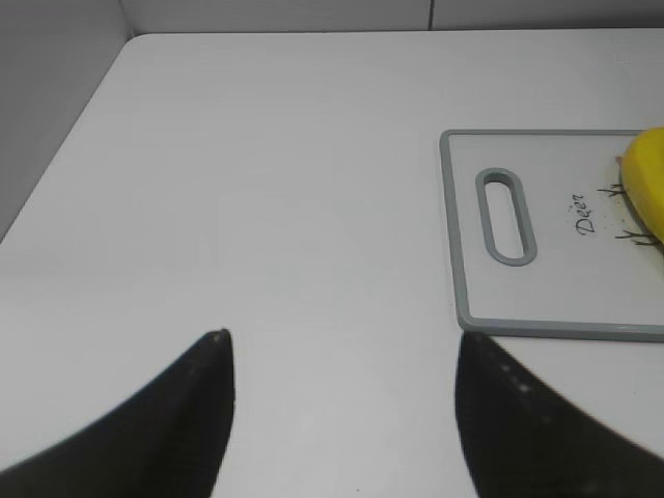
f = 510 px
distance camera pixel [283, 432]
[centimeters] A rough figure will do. 33
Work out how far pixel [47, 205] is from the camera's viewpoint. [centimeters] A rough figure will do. 48
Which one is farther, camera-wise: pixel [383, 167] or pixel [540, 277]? pixel [383, 167]
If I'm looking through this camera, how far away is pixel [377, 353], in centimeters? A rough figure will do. 36
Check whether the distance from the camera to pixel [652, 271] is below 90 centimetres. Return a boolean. true
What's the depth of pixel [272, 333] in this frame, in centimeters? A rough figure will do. 38
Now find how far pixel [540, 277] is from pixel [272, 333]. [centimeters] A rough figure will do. 21
